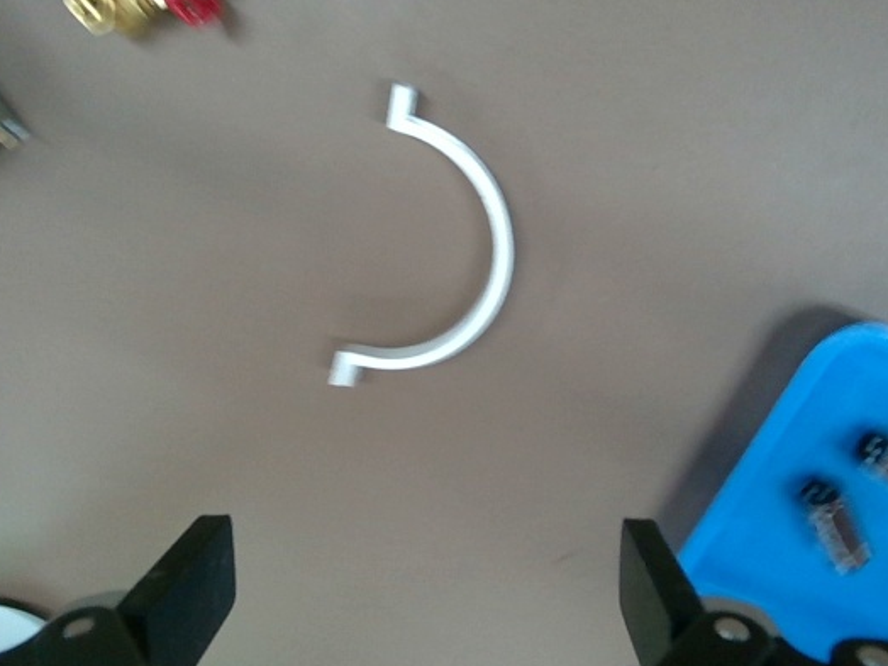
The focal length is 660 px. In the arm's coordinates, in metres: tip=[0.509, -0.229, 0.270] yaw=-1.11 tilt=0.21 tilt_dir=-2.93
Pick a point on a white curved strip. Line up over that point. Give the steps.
White curved strip: at (351, 358)
Spot straight below the gripper: (474, 275)
Gap right in the picture: about -0.081 m
Gap up in the picture: about -0.050 m
Picture right, in the arm's axes = (cos(yaw), sin(yaw)) = (cos(-1.11), sin(-1.11)) = (0.445, -0.896)
Picture up, in the arm's axes = (-sin(yaw), cos(yaw)) = (0.896, 0.445)
Move = gap right * picture right + gap up * picture up = -0.081 * (0.445, -0.896) + (-0.050) * (0.896, 0.445) = (-0.081, 0.050) m
Target = tip + move = (0.509, -0.229) + (-0.081, 0.050) = (0.428, -0.179) m
Length of the move = sqrt((-0.081)^2 + 0.050^2) = 0.095 m
Lined up already (within 0.02 m)? 0.095 >= 0.02, so no
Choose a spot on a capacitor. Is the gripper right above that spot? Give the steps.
Capacitor: at (832, 522)
Spot straight below the gripper: (474, 275)
Gap right in the picture: about 0.244 m
Gap up in the picture: about -0.167 m
Picture right, in the arm's axes = (cos(yaw), sin(yaw)) = (cos(-1.11), sin(-1.11)) = (0.445, -0.896)
Picture up, in the arm's axes = (-sin(yaw), cos(yaw)) = (0.896, 0.445)
Move = gap right * picture right + gap up * picture up = 0.244 * (0.445, -0.896) + (-0.167) * (0.896, 0.445) = (-0.041, -0.293) m
Target = tip + move = (0.509, -0.229) + (-0.041, -0.293) = (0.468, -0.522) m
Length of the move = sqrt((-0.041)^2 + (-0.293)^2) = 0.296 m
Lined up (within 0.02 m)? 0.296 >= 0.02, so no
